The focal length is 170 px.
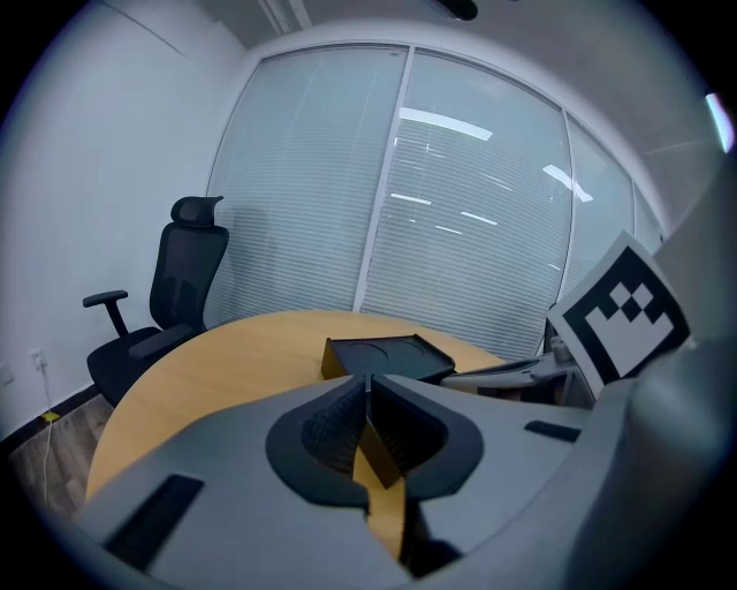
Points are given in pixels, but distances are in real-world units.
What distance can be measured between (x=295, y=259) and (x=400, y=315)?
0.57 m

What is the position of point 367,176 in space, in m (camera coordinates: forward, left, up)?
(0.689, 0.004, 0.525)

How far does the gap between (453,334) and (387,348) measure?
1.888 feet

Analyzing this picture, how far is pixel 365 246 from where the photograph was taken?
2.434 feet

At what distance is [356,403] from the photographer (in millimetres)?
91

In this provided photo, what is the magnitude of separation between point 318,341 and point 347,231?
1.663 feet

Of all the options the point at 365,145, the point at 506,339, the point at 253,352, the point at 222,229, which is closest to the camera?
the point at 253,352

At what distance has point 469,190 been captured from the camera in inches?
25.76

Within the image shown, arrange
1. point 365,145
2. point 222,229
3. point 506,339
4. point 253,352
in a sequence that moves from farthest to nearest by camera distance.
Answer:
point 506,339 → point 365,145 → point 222,229 → point 253,352

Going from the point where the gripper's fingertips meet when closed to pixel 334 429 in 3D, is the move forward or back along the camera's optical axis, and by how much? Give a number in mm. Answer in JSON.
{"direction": "back", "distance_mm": 39}

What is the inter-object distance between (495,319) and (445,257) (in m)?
0.42

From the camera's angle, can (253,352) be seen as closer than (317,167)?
Yes

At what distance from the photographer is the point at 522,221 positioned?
0.65 m

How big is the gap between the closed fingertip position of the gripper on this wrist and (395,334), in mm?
519

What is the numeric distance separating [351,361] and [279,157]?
3.341 feet

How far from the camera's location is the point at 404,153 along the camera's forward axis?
2.130 feet

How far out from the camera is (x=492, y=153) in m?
0.60

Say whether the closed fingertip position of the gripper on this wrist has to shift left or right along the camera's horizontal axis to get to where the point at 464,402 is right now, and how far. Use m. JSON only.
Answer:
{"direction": "right", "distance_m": 0.035}

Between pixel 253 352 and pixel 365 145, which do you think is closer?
pixel 253 352

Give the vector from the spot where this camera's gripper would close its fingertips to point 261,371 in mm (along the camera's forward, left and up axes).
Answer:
(179, 214, -96)

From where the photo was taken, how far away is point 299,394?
0.252 ft

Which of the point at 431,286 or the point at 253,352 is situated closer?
the point at 253,352

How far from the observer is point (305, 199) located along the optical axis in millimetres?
736

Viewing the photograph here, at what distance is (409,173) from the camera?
0.67m

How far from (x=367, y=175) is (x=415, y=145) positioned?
266 mm

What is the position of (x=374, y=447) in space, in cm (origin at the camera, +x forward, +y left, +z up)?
(16.5, -0.7, -18.1)

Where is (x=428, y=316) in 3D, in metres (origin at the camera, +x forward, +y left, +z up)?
(0.780, -0.280, -0.102)
